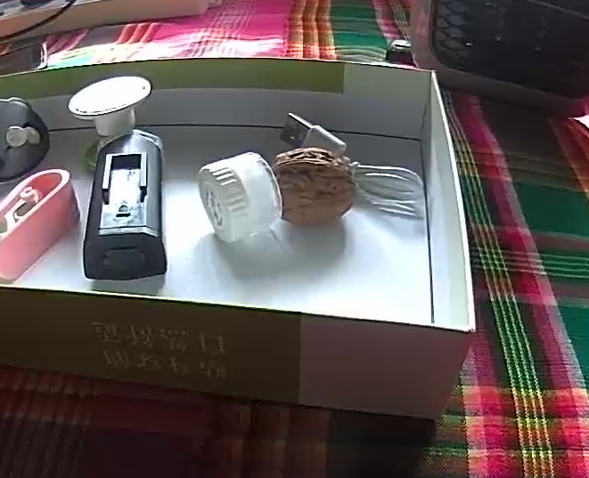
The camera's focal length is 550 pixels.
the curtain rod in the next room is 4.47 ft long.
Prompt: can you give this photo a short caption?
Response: a shallow box of small odds and ends sits on a bright plaid cloth.

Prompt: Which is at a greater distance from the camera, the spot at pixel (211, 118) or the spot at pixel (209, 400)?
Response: spot at pixel (211, 118)

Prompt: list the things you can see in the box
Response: walnut, white ribbed cap, usb cable, black device, pink case, white disc-topped item, dark round item

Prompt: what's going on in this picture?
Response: an open box with a pale inside holds a few small items, including a walnut and a white usb cable, on a colourful checked cloth.

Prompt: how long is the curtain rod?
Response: 4.47 ft

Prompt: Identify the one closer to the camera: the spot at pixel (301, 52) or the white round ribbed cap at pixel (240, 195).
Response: white round ribbed cap at pixel (240, 195)

